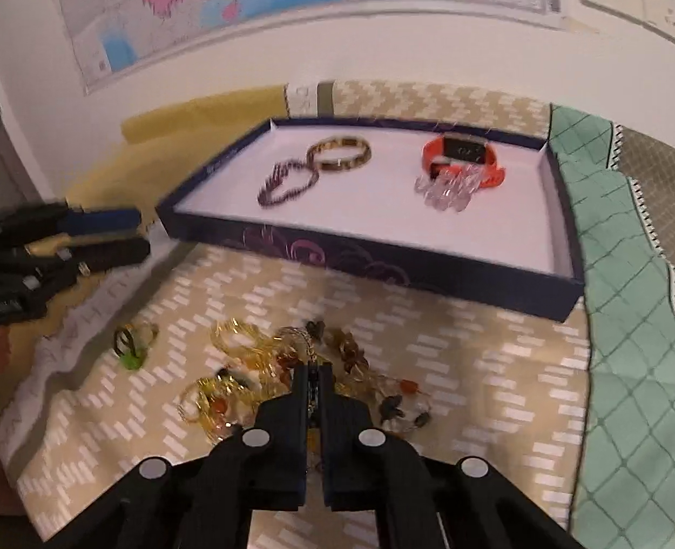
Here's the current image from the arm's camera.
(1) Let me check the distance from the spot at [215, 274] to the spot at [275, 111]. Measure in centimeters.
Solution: 31.8 centimeters
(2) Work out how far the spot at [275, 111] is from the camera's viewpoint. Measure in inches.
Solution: 16.9 inches
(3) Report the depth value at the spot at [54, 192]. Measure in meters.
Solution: 1.026 meters
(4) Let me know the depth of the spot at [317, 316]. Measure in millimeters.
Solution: 180 millimeters
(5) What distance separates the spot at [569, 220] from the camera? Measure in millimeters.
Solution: 174 millimeters
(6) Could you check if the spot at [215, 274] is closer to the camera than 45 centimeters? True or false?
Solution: true
